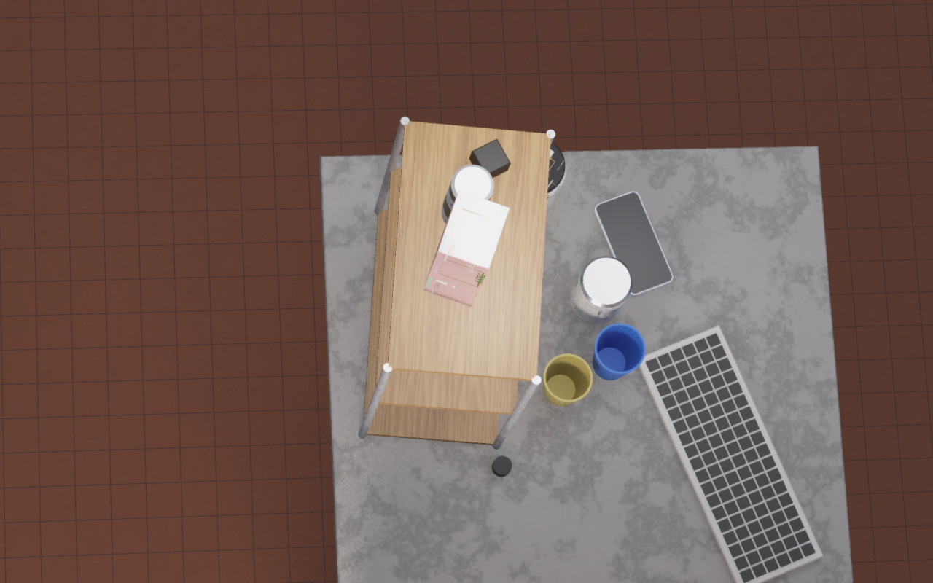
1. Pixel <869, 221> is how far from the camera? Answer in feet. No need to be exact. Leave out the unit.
18
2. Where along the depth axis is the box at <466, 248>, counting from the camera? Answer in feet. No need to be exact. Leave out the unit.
12
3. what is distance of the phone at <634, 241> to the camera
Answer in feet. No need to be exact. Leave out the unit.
14
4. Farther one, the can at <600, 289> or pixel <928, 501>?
pixel <928, 501>
